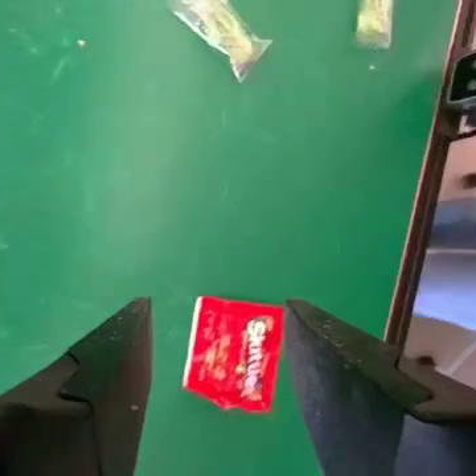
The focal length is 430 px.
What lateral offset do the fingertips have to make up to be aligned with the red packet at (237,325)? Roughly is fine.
Right: 3 cm.
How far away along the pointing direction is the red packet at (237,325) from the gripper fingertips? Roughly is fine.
18 cm.
